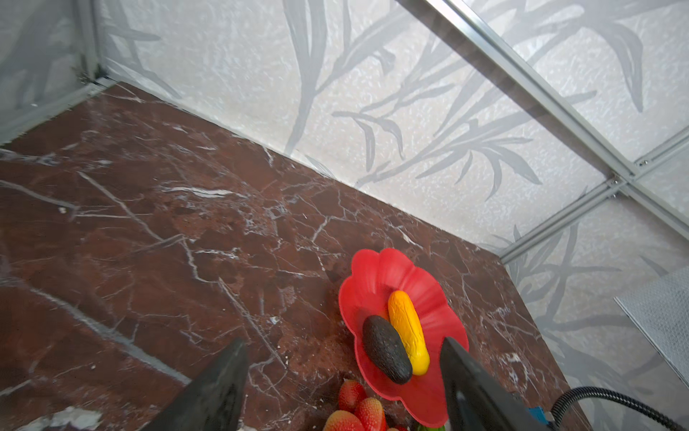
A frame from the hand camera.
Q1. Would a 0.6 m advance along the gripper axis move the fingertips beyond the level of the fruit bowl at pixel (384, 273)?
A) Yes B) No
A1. A)

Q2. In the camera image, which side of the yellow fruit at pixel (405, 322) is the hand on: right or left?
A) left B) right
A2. A)

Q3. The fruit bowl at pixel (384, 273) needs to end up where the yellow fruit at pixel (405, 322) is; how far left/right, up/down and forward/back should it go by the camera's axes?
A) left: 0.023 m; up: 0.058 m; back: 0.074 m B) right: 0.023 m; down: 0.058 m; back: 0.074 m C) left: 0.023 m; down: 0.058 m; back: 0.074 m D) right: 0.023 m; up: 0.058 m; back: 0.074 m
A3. B)

